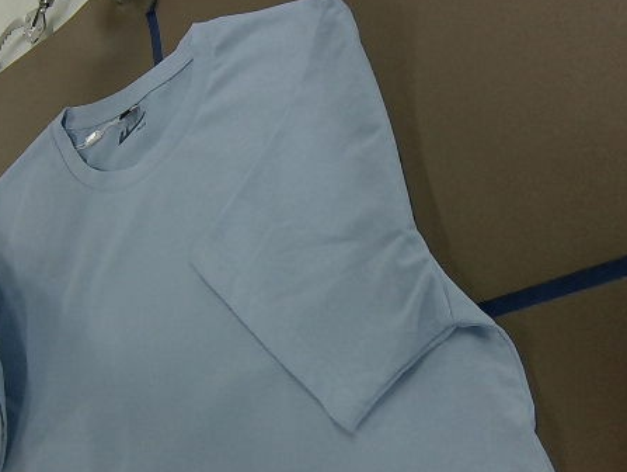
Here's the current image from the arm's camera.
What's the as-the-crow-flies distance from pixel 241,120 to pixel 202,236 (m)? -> approximately 0.093m
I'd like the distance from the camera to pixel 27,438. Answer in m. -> approximately 0.534m
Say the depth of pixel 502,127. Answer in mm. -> approximately 380mm
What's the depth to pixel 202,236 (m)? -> approximately 0.483m
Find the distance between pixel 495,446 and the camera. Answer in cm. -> approximately 34.3cm
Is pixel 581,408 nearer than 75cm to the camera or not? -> yep
